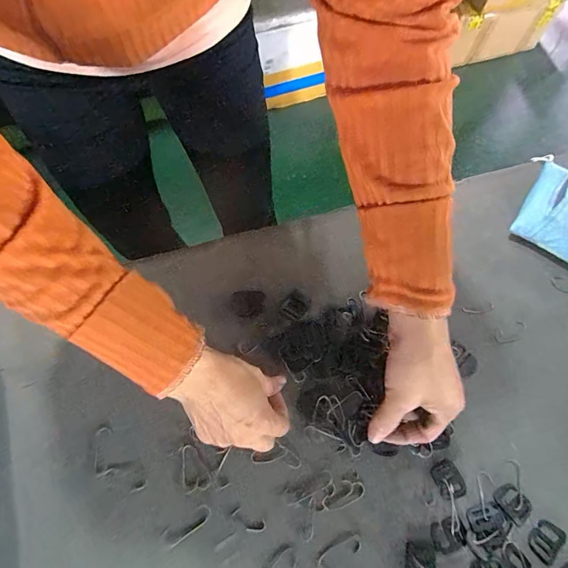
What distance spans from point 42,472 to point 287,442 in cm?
23.7

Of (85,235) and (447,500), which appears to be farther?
(447,500)

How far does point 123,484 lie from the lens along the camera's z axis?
1.160 feet

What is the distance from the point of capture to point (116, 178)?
57.3 cm

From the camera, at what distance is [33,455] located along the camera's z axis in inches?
14.39

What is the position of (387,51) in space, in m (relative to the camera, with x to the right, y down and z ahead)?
(0.064, -0.145, 0.232)

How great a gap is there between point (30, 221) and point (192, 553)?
307mm

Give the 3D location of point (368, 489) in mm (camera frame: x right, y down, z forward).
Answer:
(81, 198, 359)

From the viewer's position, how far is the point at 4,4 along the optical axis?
30.2 cm

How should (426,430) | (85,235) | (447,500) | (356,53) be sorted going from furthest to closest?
1. (447,500)
2. (426,430)
3. (85,235)
4. (356,53)

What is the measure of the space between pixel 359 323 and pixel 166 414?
223mm

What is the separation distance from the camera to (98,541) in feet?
1.086

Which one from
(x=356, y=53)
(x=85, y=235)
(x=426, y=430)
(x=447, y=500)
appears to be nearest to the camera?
(x=356, y=53)

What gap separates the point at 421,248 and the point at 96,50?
0.344 metres

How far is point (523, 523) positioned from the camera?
35.1 centimetres

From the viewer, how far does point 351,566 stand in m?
0.335

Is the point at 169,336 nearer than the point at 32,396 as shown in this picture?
Yes

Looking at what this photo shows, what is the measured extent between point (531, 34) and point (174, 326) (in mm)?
1892

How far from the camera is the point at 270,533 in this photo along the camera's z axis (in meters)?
0.343

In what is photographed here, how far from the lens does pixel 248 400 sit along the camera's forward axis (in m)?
0.307

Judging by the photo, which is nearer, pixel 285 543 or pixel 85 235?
pixel 85 235

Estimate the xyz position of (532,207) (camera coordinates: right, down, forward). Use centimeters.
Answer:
(30.1, -9.2, 45.2)

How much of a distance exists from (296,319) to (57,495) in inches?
11.20
